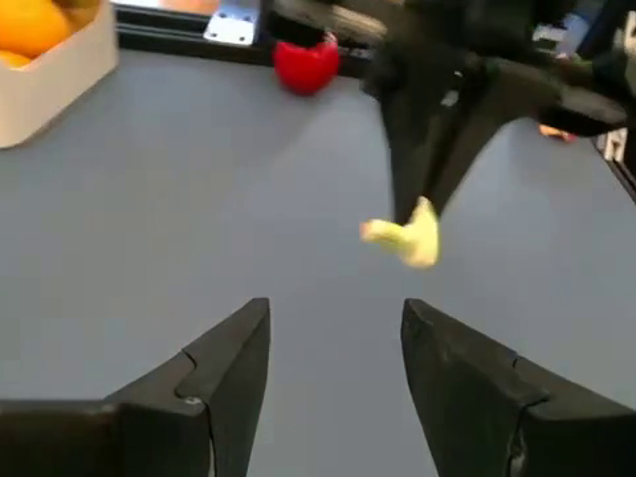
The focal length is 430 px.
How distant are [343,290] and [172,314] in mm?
116

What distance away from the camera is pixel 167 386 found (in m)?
0.062

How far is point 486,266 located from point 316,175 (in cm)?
16.0

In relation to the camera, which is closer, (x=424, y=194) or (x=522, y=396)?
(x=522, y=396)

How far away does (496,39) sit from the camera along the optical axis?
177 mm

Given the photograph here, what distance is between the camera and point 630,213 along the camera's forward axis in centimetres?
41.5

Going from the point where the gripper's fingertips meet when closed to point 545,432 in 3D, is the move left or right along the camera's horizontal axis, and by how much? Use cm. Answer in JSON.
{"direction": "right", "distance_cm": 2.2}

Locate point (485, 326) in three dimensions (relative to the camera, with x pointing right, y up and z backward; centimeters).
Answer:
(11.6, -6.2, -30.3)

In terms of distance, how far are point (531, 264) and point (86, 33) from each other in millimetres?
432

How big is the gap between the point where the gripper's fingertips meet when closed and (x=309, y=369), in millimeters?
163

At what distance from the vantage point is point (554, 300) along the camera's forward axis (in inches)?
12.99

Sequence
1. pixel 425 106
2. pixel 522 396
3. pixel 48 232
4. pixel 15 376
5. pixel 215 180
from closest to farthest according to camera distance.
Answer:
1. pixel 522 396
2. pixel 425 106
3. pixel 15 376
4. pixel 48 232
5. pixel 215 180

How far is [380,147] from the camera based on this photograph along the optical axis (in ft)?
1.392

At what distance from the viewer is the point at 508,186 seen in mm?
414

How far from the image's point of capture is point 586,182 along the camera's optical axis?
1.438 ft

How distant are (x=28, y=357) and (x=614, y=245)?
45.2cm

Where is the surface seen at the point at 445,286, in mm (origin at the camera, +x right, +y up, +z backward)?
(94, -36, -321)

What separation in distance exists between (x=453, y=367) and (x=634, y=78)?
0.170 metres

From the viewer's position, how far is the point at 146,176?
34.7 cm

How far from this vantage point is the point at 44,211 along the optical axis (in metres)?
0.307

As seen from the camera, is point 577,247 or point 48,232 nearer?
point 48,232

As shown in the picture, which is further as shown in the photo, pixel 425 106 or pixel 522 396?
pixel 425 106

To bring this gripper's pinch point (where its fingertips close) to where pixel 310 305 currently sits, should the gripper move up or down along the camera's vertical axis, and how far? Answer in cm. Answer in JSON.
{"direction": "down", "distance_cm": 2.5}

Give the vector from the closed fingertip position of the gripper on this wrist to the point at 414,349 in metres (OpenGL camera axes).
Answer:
(0.016, -0.004, 0.014)

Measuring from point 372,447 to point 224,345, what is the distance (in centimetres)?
19.3

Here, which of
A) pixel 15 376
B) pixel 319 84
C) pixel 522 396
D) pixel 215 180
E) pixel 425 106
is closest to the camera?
pixel 522 396

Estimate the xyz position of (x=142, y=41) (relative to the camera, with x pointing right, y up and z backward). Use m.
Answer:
(-0.196, 0.219, -0.469)
